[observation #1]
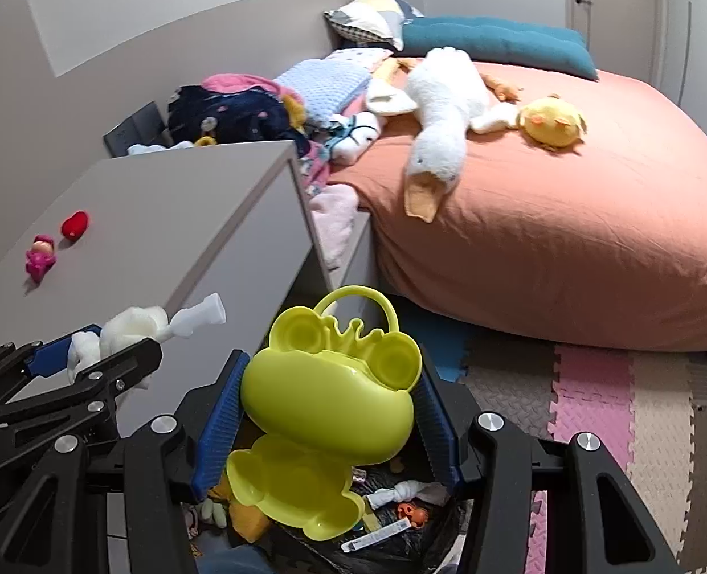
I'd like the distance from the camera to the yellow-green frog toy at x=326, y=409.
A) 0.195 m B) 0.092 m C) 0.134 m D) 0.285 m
B)
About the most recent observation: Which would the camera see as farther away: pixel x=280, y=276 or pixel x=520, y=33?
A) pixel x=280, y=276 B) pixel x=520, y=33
B)
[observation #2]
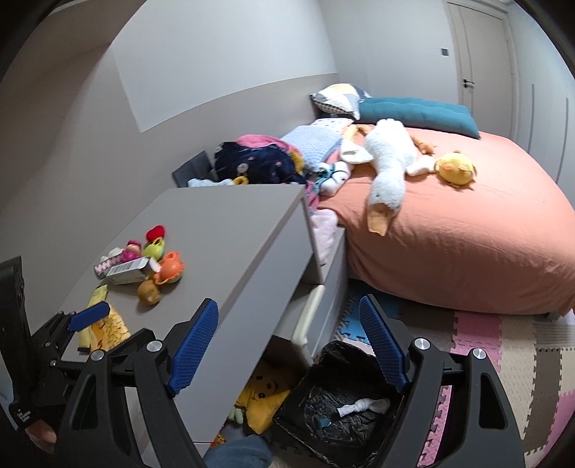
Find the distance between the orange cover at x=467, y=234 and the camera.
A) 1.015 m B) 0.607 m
B)
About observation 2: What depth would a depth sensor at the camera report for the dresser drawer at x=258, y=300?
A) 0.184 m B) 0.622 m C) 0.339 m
C)
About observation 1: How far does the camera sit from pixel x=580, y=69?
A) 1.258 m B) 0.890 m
A)
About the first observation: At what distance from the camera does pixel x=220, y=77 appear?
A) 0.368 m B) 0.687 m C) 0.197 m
B)
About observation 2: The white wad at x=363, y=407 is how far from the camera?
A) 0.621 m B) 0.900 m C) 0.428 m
A)
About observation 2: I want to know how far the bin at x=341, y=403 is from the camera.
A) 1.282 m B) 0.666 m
B)
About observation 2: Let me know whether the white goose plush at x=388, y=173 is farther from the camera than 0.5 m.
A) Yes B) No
A)
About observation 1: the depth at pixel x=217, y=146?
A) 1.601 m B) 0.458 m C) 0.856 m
B)
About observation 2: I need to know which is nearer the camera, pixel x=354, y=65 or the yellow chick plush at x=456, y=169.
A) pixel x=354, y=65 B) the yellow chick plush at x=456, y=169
B)
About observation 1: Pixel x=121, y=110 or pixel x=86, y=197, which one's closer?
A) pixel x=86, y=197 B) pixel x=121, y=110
A)
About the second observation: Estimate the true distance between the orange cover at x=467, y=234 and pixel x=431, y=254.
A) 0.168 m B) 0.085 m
A)
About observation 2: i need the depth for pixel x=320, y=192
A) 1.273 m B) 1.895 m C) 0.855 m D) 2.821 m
C)
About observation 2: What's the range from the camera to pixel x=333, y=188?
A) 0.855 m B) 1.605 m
A)
